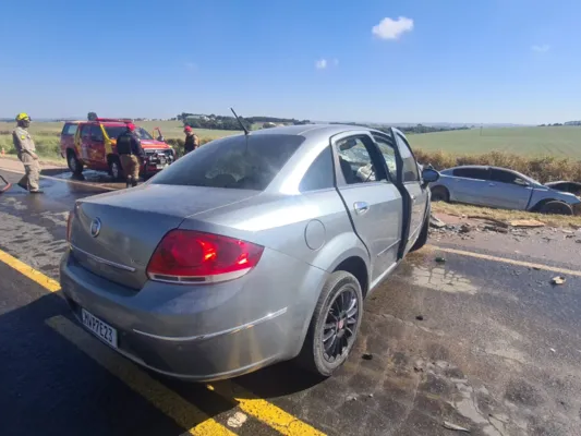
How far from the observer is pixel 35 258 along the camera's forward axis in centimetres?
454

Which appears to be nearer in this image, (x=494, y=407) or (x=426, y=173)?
(x=494, y=407)

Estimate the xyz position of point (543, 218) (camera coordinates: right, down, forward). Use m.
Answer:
(4.99, 0.01, 7.67)

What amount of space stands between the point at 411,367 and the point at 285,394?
3.03 feet

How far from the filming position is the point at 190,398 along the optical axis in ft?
7.57

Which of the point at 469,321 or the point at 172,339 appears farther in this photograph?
the point at 469,321

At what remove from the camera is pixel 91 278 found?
2229 millimetres

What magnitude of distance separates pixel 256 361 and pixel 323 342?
1.96 ft

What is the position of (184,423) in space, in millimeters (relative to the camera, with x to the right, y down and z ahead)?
(-589, 1140, 2101)

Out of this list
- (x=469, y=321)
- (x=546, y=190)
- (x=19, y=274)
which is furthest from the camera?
(x=546, y=190)

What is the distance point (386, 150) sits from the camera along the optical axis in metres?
3.91

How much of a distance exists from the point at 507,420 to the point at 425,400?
0.44 meters

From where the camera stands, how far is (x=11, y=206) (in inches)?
293

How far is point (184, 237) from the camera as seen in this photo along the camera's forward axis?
6.04ft

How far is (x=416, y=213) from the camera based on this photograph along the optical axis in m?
4.13

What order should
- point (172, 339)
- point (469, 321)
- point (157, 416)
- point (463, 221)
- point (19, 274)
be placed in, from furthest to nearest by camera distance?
point (463, 221)
point (19, 274)
point (469, 321)
point (157, 416)
point (172, 339)

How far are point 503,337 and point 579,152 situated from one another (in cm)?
2336

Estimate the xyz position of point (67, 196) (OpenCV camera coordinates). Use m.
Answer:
(-5.14, -0.49, 8.62)

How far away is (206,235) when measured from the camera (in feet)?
6.01

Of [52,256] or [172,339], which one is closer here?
[172,339]

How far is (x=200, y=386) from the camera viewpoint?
2.44 metres

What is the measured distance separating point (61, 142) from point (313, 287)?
15.1 metres

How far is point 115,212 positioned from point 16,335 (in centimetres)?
165
